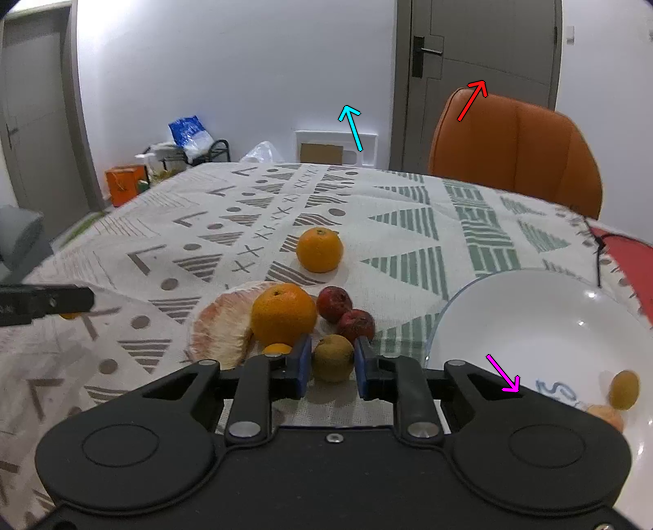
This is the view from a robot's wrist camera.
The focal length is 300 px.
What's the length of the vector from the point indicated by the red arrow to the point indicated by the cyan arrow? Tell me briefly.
Just about 738 millimetres.
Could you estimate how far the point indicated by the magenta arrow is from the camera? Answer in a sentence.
The point indicated by the magenta arrow sits about 67 millimetres away.
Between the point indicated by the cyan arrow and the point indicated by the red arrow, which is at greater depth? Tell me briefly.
Probably the point indicated by the cyan arrow.
